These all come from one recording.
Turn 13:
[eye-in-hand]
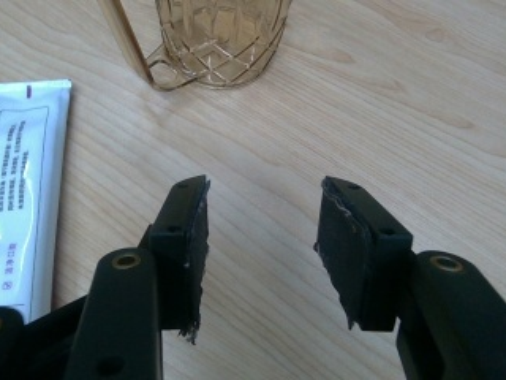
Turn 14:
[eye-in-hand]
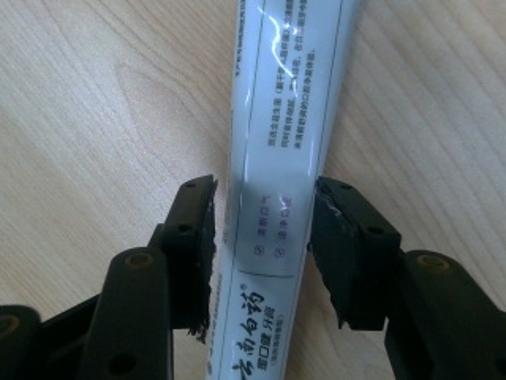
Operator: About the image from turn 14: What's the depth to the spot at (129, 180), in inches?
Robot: 5.3 inches
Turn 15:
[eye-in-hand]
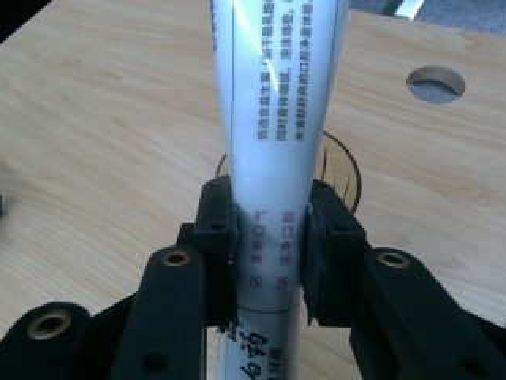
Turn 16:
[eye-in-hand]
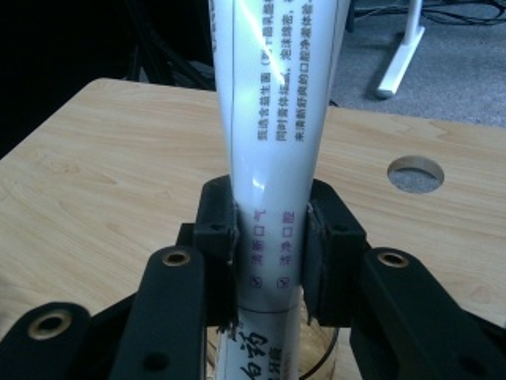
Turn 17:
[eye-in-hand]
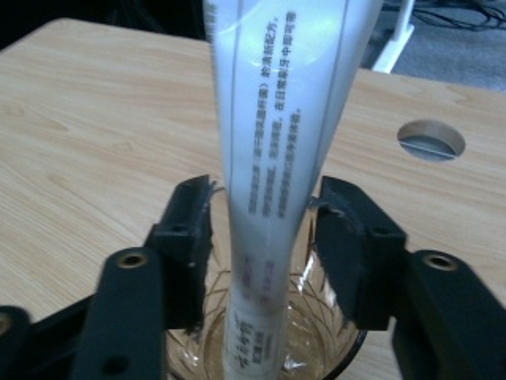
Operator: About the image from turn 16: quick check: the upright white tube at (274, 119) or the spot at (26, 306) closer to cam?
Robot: The upright white tube at (274, 119)
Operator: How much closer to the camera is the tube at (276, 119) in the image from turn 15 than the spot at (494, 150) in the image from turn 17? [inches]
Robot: 7.8 inches
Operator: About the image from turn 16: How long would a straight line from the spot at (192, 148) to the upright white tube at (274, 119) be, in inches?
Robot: 14.5 inches
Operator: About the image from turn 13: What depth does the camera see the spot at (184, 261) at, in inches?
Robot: 2.9 inches
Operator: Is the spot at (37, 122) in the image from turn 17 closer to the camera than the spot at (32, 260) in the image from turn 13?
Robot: No
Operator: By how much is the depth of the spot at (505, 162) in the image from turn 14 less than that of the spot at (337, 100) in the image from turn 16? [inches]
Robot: 48.5 inches
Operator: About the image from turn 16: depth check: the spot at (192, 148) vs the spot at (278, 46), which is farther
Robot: The spot at (192, 148)
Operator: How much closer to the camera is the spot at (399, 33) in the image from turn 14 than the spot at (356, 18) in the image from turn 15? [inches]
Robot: 10.8 inches
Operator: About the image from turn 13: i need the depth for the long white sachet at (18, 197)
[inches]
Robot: 5.9 inches
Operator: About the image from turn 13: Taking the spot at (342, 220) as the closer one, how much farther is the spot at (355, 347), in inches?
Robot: 3.0 inches
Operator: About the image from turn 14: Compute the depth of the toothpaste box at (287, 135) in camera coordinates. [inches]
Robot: 4.4 inches
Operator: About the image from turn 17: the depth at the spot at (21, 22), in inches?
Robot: 39.3 inches
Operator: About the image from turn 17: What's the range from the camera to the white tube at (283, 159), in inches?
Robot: 3.1 inches
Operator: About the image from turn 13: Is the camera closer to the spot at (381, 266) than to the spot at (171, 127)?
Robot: Yes
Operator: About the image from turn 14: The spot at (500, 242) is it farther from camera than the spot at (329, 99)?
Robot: Yes
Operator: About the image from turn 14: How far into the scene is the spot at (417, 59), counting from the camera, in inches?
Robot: 4.9 inches
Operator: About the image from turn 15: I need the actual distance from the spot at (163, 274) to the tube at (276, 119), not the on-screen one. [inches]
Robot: 1.6 inches
